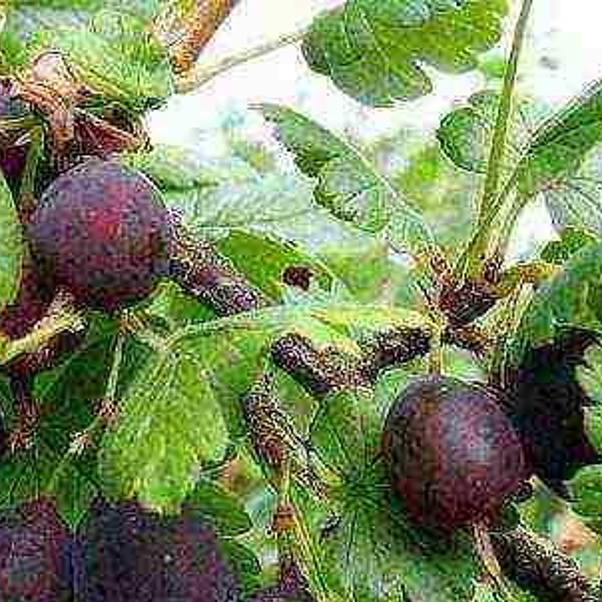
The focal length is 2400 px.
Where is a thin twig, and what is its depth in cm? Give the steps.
Pixel: (236, 60)
Endpoints: (178, 86), (309, 28)
Apparent span = √((309 − 178)² + (86 − 28)²) = 143 px
Physical span ≈ 1.6 cm
Distance = focal length × physical span / apparent span = 2400 × 1.6 / 143 = 26.9 cm
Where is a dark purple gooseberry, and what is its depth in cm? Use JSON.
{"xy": [12, 583], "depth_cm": 24.3}
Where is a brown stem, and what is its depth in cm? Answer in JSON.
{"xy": [553, 585], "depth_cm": 24.4}
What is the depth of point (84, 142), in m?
0.241
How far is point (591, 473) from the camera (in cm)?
24.1
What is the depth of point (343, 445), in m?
0.246
